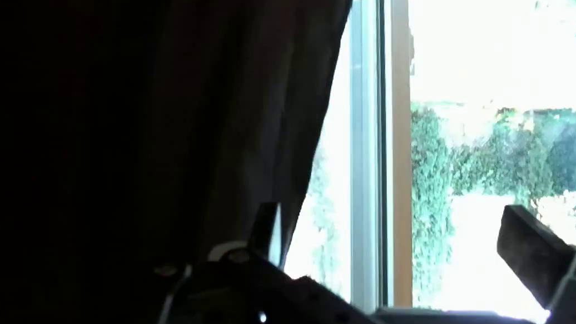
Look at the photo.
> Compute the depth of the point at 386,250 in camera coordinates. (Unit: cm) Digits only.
53.9
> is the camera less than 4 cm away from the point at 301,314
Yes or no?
No
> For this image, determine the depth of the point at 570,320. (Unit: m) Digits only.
0.079
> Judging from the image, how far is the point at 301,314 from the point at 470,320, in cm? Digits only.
3.9
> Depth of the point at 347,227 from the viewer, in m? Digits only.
0.581
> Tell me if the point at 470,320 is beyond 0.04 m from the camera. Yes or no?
Yes
